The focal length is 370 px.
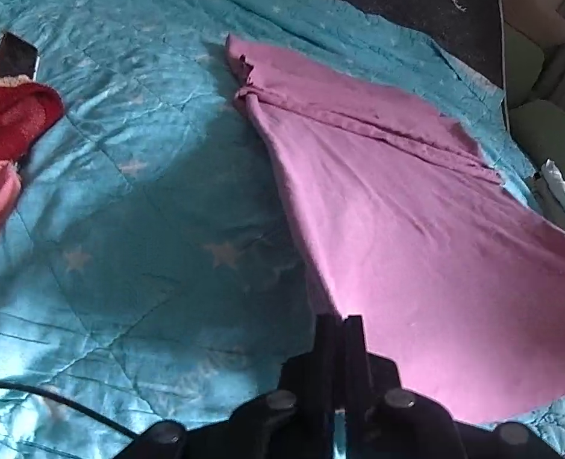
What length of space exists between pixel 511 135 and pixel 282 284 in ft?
4.35

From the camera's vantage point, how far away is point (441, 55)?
0.97 meters

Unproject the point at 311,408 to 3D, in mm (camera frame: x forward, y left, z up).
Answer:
(75, -5, -40)

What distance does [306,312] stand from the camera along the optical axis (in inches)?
9.19

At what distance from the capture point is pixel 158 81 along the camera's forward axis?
39.0 centimetres

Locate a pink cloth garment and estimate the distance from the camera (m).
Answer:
[391, 191], 0.351 m

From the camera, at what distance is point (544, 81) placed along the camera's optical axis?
125.4cm

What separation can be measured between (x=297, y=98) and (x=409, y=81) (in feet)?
2.00

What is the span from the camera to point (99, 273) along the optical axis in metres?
0.21

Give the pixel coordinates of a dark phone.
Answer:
[15, 56]

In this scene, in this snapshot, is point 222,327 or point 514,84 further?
point 514,84

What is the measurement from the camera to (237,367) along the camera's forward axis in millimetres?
196

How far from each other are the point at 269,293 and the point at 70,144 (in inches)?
9.23

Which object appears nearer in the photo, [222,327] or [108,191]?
[222,327]

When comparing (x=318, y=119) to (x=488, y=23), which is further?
(x=488, y=23)

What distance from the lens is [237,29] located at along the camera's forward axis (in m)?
0.72

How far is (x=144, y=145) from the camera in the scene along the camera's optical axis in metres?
0.30

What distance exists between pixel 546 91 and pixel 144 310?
175.2 centimetres

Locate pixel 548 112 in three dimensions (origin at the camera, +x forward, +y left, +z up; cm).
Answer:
(110.2, -100.3, 46.5)
